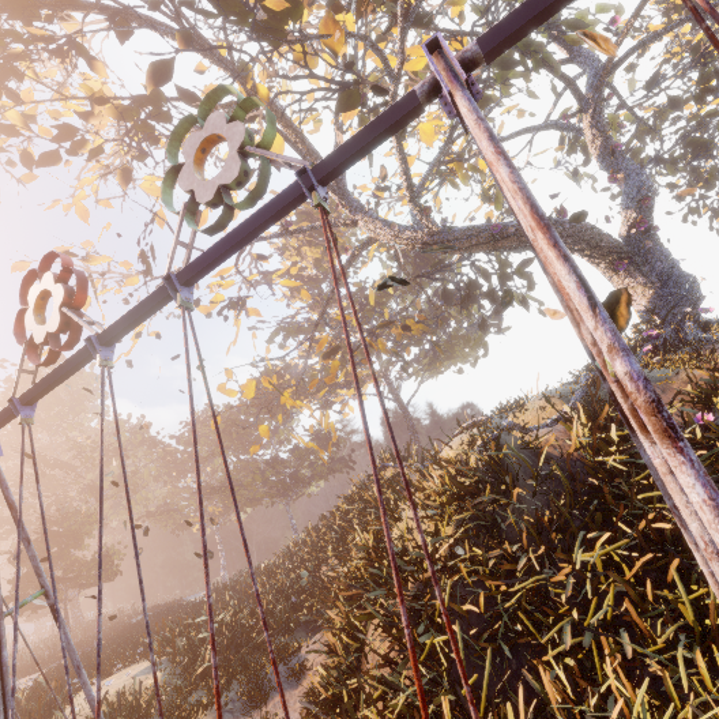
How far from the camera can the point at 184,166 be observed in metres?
3.59

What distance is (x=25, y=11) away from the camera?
12.1 metres

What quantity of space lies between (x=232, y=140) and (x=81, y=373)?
48.3m

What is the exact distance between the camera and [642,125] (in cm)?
2403

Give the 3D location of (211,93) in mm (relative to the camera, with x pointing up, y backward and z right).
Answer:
(2179, -3563, -1219)

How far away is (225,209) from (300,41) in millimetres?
9897

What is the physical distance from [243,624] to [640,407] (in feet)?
60.5

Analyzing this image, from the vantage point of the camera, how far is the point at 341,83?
12.1 meters

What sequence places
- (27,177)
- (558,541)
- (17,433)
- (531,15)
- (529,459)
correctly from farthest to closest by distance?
(17,433), (27,177), (529,459), (558,541), (531,15)

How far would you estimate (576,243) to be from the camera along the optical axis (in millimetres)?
15090

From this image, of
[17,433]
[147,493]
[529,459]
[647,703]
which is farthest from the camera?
[147,493]

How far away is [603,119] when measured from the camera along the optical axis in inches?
693

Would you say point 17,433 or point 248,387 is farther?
point 17,433

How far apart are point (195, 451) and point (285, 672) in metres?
12.7

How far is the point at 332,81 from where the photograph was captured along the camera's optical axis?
12.0m

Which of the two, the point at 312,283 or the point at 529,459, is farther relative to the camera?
the point at 312,283

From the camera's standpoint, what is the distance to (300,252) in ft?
141

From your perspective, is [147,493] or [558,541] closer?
[558,541]

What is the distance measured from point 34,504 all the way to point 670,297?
5177 centimetres

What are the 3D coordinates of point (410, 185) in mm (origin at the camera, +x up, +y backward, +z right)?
(5386, -13689, 1556)

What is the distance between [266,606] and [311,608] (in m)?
1.73

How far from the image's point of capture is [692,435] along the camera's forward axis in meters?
8.22

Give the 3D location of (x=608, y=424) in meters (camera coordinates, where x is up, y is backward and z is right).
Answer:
(-1.25, -8.51, 4.75)
